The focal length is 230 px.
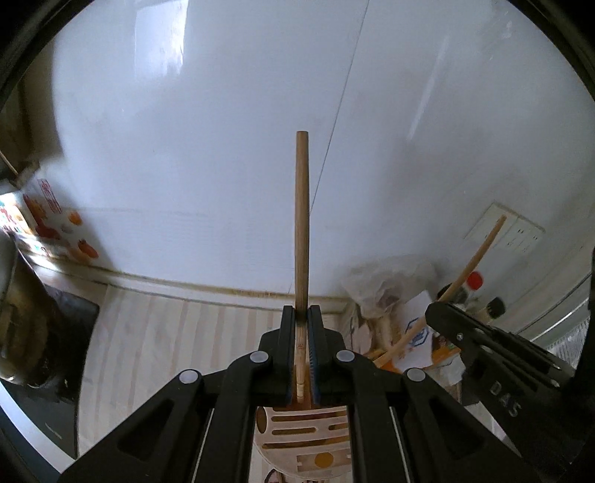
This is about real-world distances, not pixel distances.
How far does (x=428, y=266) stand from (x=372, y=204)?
183mm

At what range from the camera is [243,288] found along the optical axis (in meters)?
0.404

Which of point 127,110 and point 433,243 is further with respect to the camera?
point 433,243

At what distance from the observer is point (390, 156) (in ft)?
0.652

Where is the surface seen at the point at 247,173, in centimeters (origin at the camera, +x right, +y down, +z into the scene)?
(-5.3, -7.9, 21.8)

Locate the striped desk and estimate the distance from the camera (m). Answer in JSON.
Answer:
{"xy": [179, 327], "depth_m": 0.382}

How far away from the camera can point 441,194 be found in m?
0.230

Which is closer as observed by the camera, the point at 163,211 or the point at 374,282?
the point at 163,211

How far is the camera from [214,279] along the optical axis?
0.381 meters

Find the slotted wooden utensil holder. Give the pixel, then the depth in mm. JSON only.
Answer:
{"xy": [309, 438], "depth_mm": 157}

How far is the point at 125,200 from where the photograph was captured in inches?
9.29

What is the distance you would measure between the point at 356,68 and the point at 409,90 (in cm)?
5.1

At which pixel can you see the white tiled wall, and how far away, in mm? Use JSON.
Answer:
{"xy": [223, 149], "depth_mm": 195}

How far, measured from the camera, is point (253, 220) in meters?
0.271

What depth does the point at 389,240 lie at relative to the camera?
297mm

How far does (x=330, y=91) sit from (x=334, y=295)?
1.131 feet

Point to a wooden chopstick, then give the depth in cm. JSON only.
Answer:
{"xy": [302, 238], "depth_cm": 12.2}

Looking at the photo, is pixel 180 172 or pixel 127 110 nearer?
pixel 127 110

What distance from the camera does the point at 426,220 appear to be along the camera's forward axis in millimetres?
266

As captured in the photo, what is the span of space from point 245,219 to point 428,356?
307 millimetres

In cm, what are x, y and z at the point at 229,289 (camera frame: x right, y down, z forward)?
(-13.1, 7.1, 40.8)
